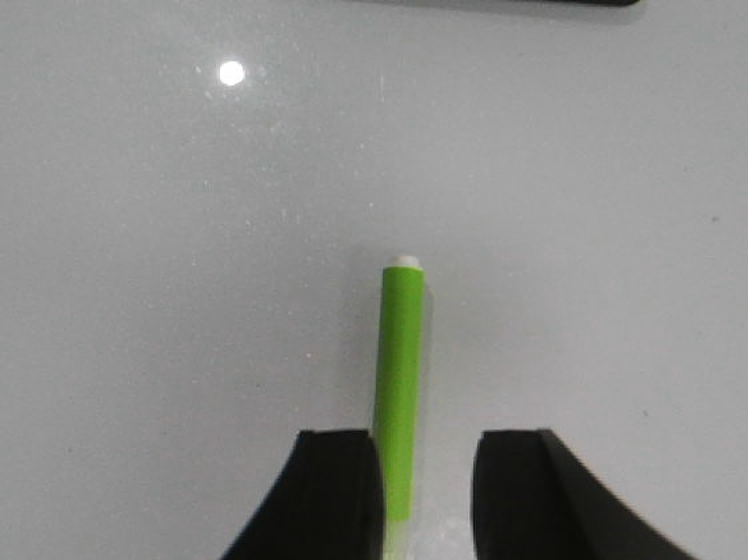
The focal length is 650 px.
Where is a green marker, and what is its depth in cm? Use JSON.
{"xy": [399, 343], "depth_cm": 23.9}
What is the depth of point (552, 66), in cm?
27.1
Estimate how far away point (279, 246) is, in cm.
25.7
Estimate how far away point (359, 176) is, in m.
0.262
